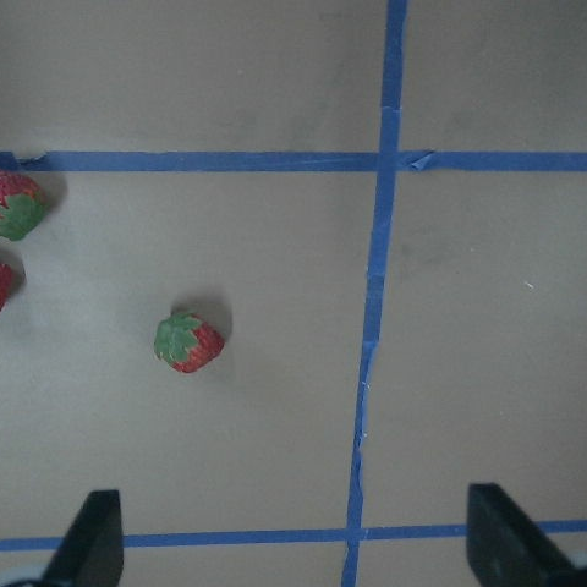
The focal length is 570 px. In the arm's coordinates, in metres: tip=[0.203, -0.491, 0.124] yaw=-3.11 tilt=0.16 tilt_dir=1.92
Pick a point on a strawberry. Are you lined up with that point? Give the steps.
Strawberry: at (187, 343)
Where the gripper would land: (256, 326)
Offset right in the image ≈ -0.037 m
Offset up in the image ≈ 0.002 m
Image right, in the arm's axes = (cos(yaw), sin(yaw)) = (cos(-3.11), sin(-3.11)) = (-1.000, -0.032)
Image up, in the arm's axes = (-sin(yaw), cos(yaw)) = (0.032, -1.000)
Move = offset right * image right + offset up * image up = -0.037 * (-1.000, -0.032) + 0.002 * (0.032, -1.000) = (0.037, -0.001) m
New position = tip + move = (0.203, -0.491) + (0.037, -0.001) = (0.240, -0.492) m
Length of the move = sqrt(0.037^2 + (-0.001)^2) = 0.037 m
Lined up (within 0.02 m)? 0.037 >= 0.02, so no
